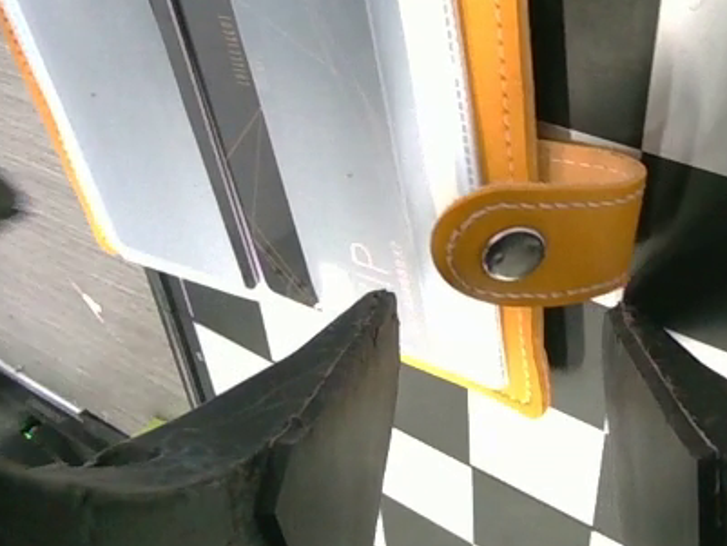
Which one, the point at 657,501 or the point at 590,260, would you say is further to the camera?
the point at 590,260

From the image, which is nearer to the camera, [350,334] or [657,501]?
[657,501]

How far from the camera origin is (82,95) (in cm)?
20.2

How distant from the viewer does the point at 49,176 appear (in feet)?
1.08

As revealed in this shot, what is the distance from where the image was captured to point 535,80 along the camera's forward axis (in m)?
0.13

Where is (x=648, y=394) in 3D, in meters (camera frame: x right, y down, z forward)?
(0.036, 0.016, 0.096)

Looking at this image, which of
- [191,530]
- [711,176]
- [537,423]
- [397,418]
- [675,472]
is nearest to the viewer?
[191,530]

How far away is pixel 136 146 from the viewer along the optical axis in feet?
0.66

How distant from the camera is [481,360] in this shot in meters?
0.16

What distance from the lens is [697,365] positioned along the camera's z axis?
10.1 cm

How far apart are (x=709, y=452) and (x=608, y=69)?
67 mm

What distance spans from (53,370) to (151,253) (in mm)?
266

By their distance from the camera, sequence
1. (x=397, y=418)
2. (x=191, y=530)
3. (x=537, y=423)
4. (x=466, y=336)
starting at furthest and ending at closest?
(x=397, y=418)
(x=537, y=423)
(x=466, y=336)
(x=191, y=530)

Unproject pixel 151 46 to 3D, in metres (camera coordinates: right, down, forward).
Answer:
(-0.044, -0.048, 0.174)

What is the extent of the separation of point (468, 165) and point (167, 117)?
0.266 ft

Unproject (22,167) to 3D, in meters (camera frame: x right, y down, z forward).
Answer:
(-0.133, -0.043, 0.340)

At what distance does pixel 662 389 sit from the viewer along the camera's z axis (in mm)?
94

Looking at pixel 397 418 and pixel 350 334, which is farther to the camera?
pixel 397 418

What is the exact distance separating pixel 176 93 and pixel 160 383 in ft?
0.73

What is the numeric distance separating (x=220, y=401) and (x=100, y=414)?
1.253ft

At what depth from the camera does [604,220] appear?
0.393ft

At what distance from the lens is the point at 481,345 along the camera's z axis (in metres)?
0.16

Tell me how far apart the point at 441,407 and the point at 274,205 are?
6.7 centimetres
